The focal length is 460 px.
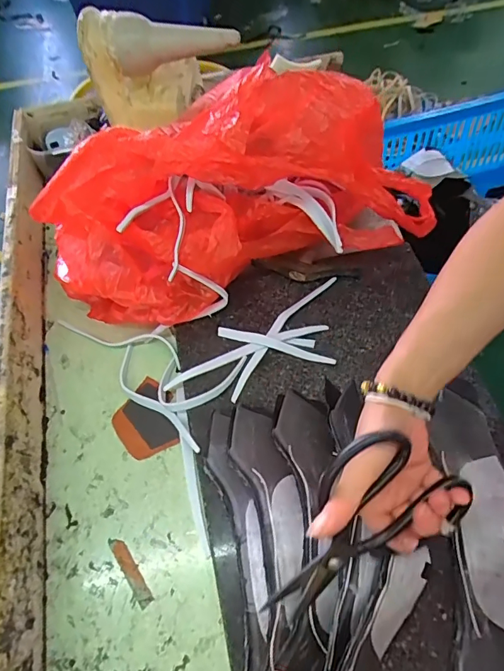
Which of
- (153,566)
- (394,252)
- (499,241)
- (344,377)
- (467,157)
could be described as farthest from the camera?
(467,157)

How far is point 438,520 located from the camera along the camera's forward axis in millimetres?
344

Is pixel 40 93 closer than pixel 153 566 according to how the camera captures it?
No

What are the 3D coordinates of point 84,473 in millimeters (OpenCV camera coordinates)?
(-193, 159, 525)

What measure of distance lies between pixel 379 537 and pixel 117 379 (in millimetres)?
363

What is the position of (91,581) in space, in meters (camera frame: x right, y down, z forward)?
(-0.166, 0.254, 0.470)

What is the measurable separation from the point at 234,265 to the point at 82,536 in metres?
0.342

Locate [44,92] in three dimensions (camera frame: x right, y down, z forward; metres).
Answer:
(-1.081, -1.267, 2.373)

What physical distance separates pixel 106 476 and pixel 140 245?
0.271 m

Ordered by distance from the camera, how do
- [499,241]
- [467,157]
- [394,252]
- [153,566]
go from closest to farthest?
[499,241] → [153,566] → [394,252] → [467,157]

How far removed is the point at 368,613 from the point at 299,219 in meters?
0.411

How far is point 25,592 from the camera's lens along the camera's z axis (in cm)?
43.4

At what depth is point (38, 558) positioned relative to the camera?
470 millimetres

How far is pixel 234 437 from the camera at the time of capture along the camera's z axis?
1.582 feet

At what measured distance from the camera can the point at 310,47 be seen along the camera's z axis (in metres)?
2.381

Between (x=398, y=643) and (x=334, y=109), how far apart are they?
20.13 inches

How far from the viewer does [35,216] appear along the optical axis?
1.686 ft

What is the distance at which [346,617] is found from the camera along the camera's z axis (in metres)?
0.367

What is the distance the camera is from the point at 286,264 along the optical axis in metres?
0.595

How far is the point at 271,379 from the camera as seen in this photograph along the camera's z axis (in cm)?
53.4

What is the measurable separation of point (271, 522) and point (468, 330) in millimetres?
242

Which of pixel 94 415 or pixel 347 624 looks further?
pixel 94 415

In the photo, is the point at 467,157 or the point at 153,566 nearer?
the point at 153,566
